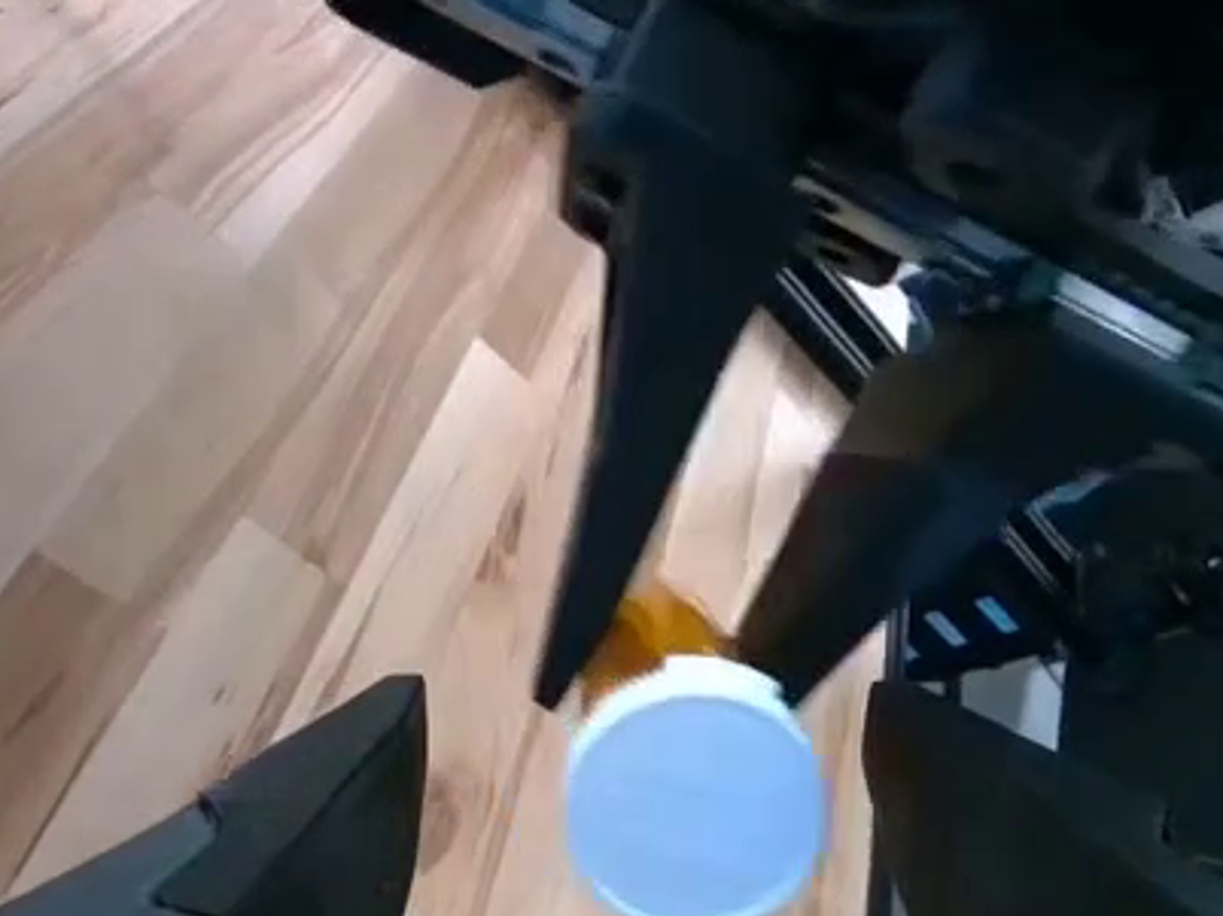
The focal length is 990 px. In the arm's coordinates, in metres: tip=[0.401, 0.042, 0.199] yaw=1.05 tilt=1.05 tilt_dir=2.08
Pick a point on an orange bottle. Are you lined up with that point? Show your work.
Orange bottle: at (695, 783)
Going straight down, the gripper lands at: (666, 727)
Error right in the picture ≈ 0.003 m
Error up in the picture ≈ -0.007 m
Picture right, in the arm's axes = (cos(yaw), sin(yaw)) = (cos(1.05), sin(1.05)) = (0.498, 0.867)
Picture up, in the arm's axes = (-sin(yaw), cos(yaw)) = (-0.867, 0.498)
Move = error right * picture right + error up * picture up = 0.003 * (0.498, 0.867) + (-0.007) * (-0.867, 0.498) = (0.008, -0.001) m
New position = tip + move = (0.401, 0.042) + (0.008, -0.001) = (0.409, 0.041) m
Length of the move = sqrt(0.008^2 + (-0.001)^2) = 0.008 m
Lined up (within 0.02 m)? 0.008 < 0.02, so yes
